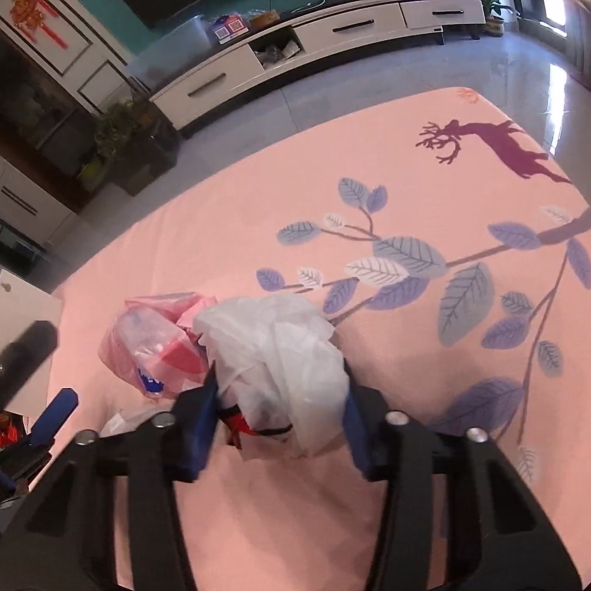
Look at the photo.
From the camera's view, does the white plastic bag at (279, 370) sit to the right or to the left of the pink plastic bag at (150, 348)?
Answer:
right
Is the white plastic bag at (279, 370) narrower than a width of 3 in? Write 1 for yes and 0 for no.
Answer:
1
